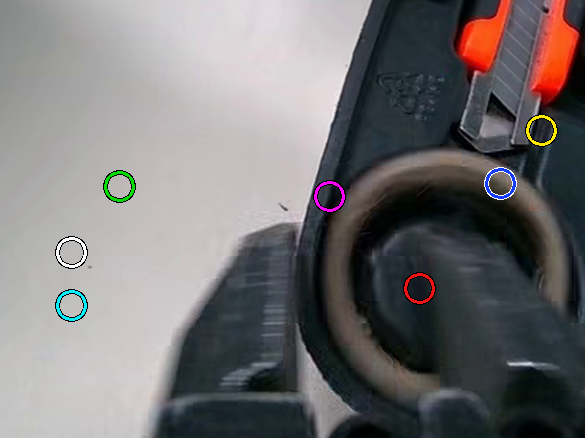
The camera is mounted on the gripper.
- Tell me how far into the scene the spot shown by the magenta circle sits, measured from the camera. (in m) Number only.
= 0.117
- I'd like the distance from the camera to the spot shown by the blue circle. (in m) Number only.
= 0.114
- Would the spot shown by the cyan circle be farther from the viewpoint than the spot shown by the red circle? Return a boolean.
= True
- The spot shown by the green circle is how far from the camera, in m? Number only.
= 0.149
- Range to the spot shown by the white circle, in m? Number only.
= 0.143
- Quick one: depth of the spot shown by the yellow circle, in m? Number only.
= 0.131
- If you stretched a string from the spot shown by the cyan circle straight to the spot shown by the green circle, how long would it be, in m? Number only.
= 0.033
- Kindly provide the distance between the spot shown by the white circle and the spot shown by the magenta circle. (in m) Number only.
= 0.070
